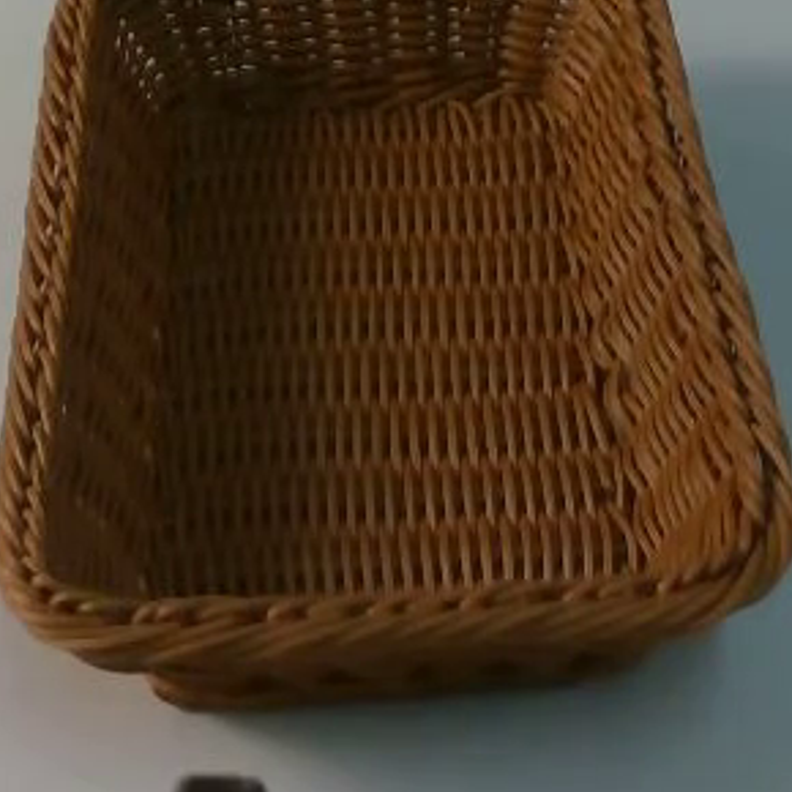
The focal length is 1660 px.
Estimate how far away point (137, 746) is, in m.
0.445
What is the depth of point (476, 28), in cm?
59.1
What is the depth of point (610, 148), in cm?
53.8
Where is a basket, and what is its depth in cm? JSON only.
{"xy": [391, 405], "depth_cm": 51.5}
